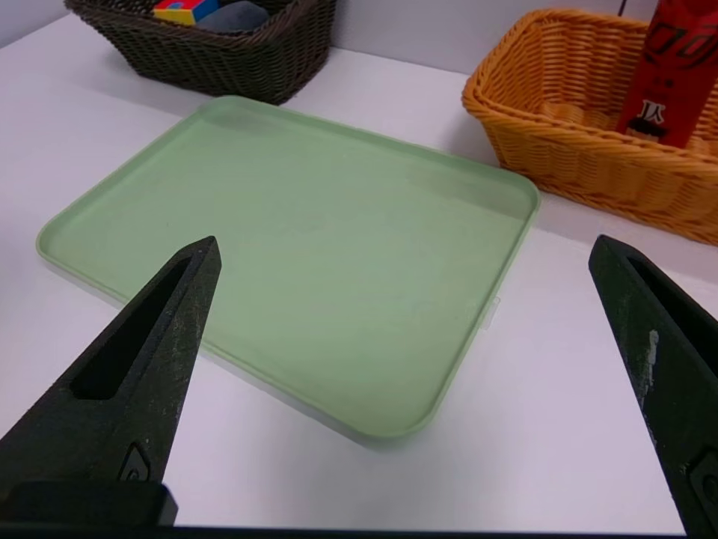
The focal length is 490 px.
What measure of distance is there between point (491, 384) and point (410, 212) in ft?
0.550

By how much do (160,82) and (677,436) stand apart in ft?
2.192

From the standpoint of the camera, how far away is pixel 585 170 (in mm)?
373

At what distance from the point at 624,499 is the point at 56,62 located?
0.818 metres

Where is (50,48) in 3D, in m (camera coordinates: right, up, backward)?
(-0.451, 0.323, -0.707)

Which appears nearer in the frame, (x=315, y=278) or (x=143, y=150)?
(x=315, y=278)

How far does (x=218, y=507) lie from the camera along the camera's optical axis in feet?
0.920

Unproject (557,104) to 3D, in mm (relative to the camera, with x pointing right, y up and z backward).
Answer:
(203, 169, -494)

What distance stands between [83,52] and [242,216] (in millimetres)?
462

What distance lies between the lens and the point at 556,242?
38.7cm

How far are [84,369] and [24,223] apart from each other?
0.476 m

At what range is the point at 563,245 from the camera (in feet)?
1.261

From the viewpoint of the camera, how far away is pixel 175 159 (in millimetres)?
500

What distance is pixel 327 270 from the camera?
0.387 meters

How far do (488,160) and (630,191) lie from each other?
0.435 ft

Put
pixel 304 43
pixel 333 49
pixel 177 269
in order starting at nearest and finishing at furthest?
pixel 177 269 < pixel 304 43 < pixel 333 49

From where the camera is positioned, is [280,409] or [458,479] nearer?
[458,479]

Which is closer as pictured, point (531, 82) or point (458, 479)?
point (458, 479)

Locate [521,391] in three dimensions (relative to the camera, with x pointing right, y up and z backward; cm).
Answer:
(10.4, -7.8, -31.0)

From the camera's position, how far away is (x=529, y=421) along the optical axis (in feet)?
0.975

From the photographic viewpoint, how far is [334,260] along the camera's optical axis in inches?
15.48

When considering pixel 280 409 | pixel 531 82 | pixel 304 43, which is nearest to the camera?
pixel 280 409

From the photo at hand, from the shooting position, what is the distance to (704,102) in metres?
0.364
